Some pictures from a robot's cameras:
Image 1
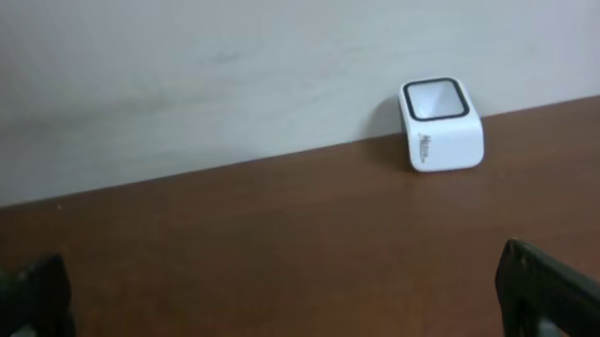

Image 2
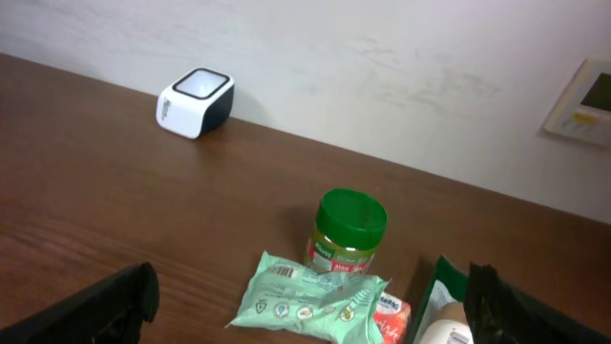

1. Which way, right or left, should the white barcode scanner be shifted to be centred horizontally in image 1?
left
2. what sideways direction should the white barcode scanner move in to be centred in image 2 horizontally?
right
